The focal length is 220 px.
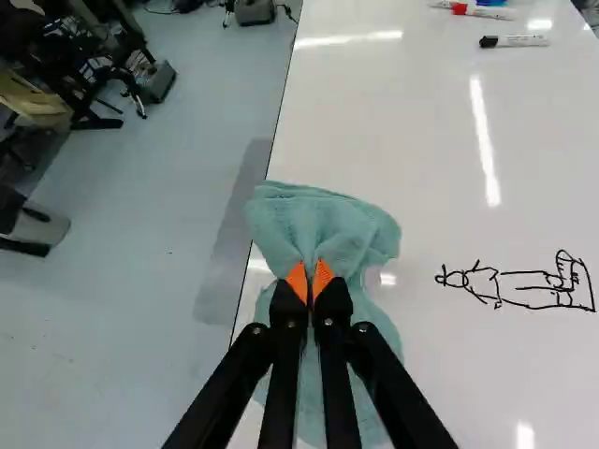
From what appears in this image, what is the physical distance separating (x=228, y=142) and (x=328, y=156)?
1395mm

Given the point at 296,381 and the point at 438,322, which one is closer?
the point at 296,381

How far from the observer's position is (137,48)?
1585 mm

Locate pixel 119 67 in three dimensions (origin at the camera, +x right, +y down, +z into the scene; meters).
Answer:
(-1.304, -1.143, 1.494)

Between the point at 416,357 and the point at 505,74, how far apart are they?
481 mm

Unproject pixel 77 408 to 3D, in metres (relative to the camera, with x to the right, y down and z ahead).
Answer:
(-1.114, 0.845, 1.019)

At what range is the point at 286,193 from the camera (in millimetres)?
216

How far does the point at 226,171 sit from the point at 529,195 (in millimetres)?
1442

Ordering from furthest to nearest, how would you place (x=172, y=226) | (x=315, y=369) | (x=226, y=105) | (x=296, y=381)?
(x=226, y=105), (x=172, y=226), (x=315, y=369), (x=296, y=381)

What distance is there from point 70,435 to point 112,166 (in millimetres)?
1639

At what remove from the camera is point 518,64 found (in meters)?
0.375

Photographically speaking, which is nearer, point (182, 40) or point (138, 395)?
point (138, 395)

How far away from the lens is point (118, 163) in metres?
1.649

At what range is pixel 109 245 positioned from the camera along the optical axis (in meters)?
1.362

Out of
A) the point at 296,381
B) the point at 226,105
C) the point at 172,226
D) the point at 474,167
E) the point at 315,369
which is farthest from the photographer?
the point at 226,105

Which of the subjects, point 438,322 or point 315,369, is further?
point 438,322

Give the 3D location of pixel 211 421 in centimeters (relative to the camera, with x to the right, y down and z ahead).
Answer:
(-3.7, 7.1, 8.3)

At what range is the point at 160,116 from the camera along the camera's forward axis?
1787 mm

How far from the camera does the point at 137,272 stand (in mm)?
1258

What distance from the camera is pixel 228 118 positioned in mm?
1616

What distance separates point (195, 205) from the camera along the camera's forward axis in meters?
1.377

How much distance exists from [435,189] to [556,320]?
19.2 centimetres

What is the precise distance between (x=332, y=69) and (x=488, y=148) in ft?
1.016
